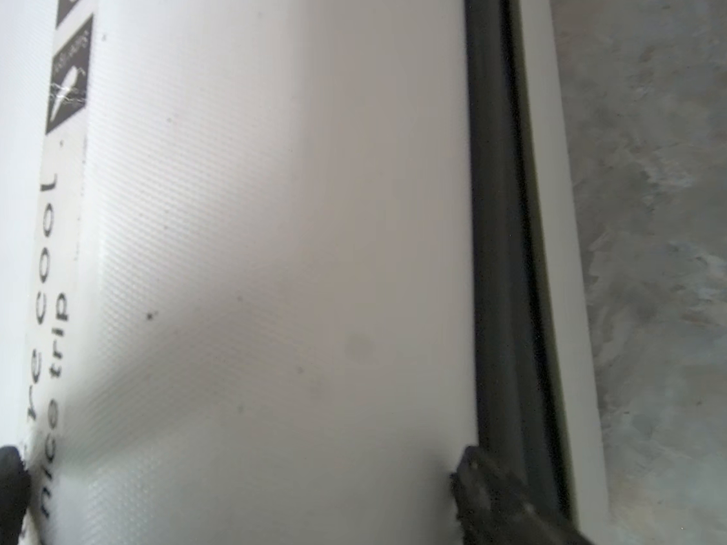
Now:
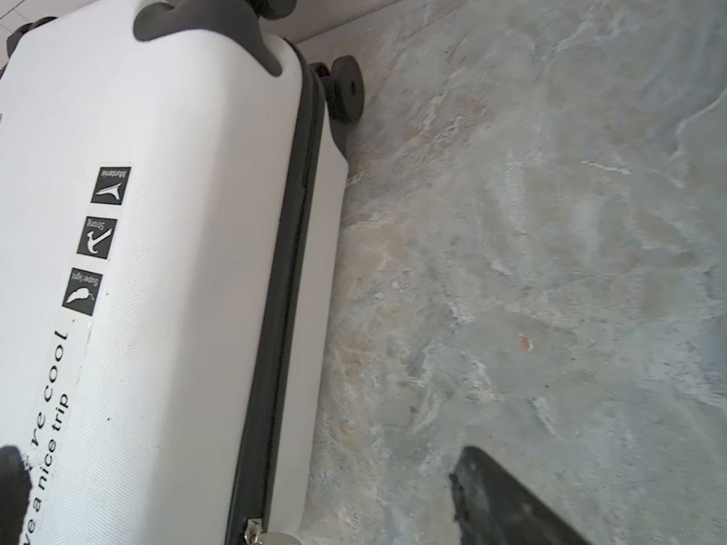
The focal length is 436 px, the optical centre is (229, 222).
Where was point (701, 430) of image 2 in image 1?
out of view
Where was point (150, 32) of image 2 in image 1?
out of view
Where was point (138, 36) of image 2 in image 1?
out of view
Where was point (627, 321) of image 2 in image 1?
out of view
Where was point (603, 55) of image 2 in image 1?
out of view
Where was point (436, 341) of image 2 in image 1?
[615, 226]
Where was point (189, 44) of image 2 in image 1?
out of view
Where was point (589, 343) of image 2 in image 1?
out of view
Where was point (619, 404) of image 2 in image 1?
out of view
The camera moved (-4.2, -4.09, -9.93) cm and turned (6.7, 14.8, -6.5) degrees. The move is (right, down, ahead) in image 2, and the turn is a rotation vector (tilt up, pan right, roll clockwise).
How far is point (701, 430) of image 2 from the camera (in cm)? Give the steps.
Same point in image 1: out of view, so can't triangulate
Depth ~ 24.0 cm
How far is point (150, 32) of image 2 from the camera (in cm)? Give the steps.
Same point in image 1: out of view, so can't triangulate
Depth ~ 27.0 cm
